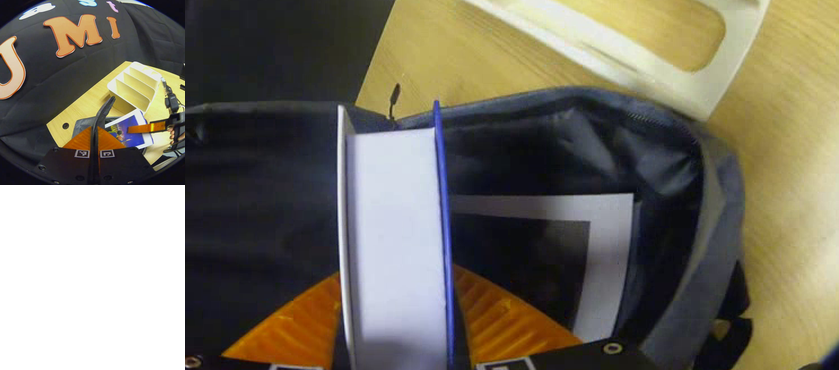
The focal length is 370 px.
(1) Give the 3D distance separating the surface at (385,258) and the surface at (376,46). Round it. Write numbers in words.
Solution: fifty-four centimetres
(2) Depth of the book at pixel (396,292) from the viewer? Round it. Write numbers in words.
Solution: eleven centimetres
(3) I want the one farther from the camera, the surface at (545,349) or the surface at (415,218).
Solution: the surface at (415,218)
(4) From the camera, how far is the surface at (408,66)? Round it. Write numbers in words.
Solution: forty-eight centimetres
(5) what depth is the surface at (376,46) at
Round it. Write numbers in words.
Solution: fifty-three centimetres
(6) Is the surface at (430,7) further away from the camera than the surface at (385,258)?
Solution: yes
